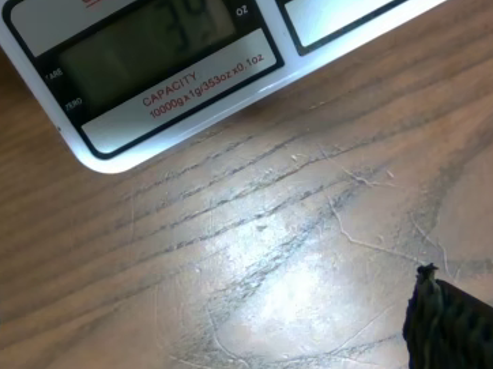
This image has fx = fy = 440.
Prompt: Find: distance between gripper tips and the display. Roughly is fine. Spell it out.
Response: seventy-seven millimetres

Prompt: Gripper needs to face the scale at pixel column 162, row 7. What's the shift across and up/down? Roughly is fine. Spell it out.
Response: left: eleven millimetres, up: fifty-two millimetres

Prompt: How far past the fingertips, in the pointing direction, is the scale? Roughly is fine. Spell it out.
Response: sixty-six millimetres

